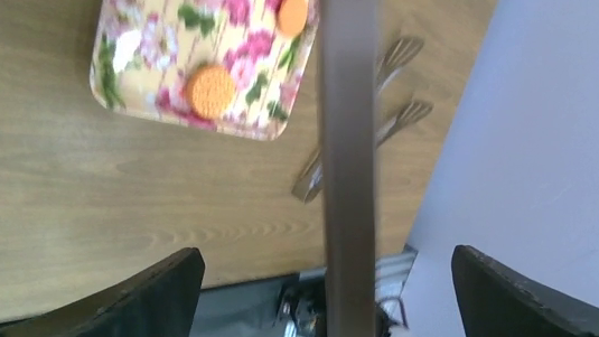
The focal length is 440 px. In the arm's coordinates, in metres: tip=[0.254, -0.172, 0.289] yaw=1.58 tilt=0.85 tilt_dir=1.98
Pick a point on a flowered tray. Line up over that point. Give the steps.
Flowered tray: at (137, 43)
Spot straight below the gripper: (43, 81)
Offset right in the image ~ 0.073 m
Offset up in the image ~ 0.014 m
Image right, in the arm's axes = (cos(yaw), sin(yaw)) = (cos(1.58), sin(1.58)) = (-0.009, 1.000)
Image up, in the arm's axes = (-sin(yaw), cos(yaw)) = (-1.000, -0.009)
Move = offset right * image right + offset up * image up = 0.073 * (-0.009, 1.000) + 0.014 * (-1.000, -0.009) = (-0.015, 0.073) m
Goal = tip + move = (0.254, -0.172) + (-0.015, 0.073) = (0.239, -0.099) m
Distance to move = sqrt((-0.015)**2 + 0.073**2) = 0.075 m
Already lined up (within 0.02 m)? 0.075 >= 0.02, so no
